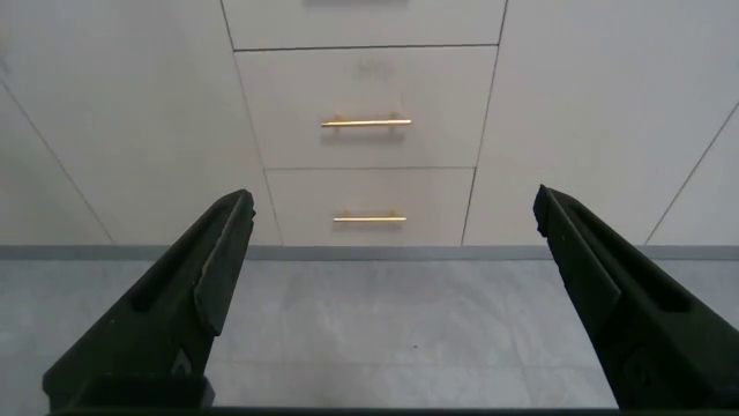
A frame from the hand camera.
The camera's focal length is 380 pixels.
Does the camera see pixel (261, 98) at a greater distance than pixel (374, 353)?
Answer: no
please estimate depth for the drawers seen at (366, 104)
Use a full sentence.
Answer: The range from the camera to the drawers seen at (366, 104) is 65.2 centimetres.
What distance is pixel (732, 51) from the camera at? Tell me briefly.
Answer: Pixel (732, 51) appears at a camera distance of 58.3 centimetres.
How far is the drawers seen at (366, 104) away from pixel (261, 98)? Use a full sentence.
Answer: distance from the drawers seen at (366, 104) to pixel (261, 98) is roughly 18.1 centimetres
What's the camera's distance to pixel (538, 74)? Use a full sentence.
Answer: As far as I can tell, pixel (538, 74) is 61.3 centimetres from the camera.
